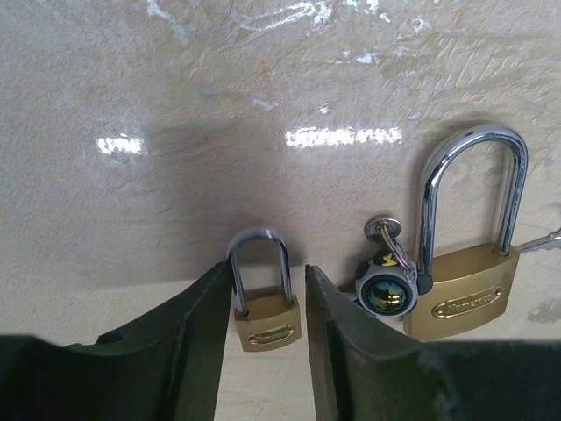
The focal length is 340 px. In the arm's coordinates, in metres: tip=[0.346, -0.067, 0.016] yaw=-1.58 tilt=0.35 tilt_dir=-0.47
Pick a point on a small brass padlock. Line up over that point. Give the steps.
Small brass padlock: at (263, 319)
Going straight down, the gripper lands at: (265, 263)
Error right in the image ≈ -0.003 m
Error up in the image ≈ -0.021 m
Image right, in the arm's axes = (cos(yaw), sin(yaw)) = (cos(-1.58), sin(-1.58)) = (-0.009, -1.000)
Image up, in the arm's axes = (-sin(yaw), cos(yaw)) = (1.000, -0.009)
Move = error right * image right + error up * image up = -0.003 * (-0.009, -1.000) + (-0.021) * (1.000, -0.009) = (-0.021, 0.003) m
New position = tip + move = (0.346, -0.067) + (-0.021, 0.003) = (0.325, -0.064) m
Length of the move = sqrt((-0.021)^2 + 0.003^2) = 0.021 m
Already lined up (within 0.02 m)? 0.021 >= 0.02, so no
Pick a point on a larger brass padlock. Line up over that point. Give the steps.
Larger brass padlock: at (465, 295)
Going straight down, the gripper lands at: (265, 263)
Error right in the image ≈ 0.097 m
Error up in the image ≈ -0.022 m
Image right, in the arm's axes = (cos(yaw), sin(yaw)) = (cos(-1.58), sin(-1.58)) = (-0.009, -1.000)
Image up, in the arm's axes = (-sin(yaw), cos(yaw)) = (1.000, -0.009)
Move = error right * image right + error up * image up = 0.097 * (-0.009, -1.000) + (-0.022) * (1.000, -0.009) = (-0.023, -0.097) m
New position = tip + move = (0.346, -0.067) + (-0.023, -0.097) = (0.323, -0.164) m
Length of the move = sqrt((-0.023)^2 + (-0.097)^2) = 0.100 m
Already lined up (within 0.02 m)? 0.100 >= 0.02, so no
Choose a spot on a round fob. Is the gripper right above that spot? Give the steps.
Round fob: at (386, 288)
Going straight down, the gripper lands at: (265, 263)
Error right in the image ≈ 0.050 m
Error up in the image ≈ -0.008 m
Image right, in the arm's axes = (cos(yaw), sin(yaw)) = (cos(-1.58), sin(-1.58)) = (-0.009, -1.000)
Image up, in the arm's axes = (-sin(yaw), cos(yaw)) = (1.000, -0.009)
Move = error right * image right + error up * image up = 0.050 * (-0.009, -1.000) + (-0.008) * (1.000, -0.009) = (-0.008, -0.050) m
New position = tip + move = (0.346, -0.067) + (-0.008, -0.050) = (0.338, -0.117) m
Length of the move = sqrt((-0.008)^2 + (-0.050)^2) = 0.051 m
Lined up (within 0.02 m)? 0.051 >= 0.02, so no
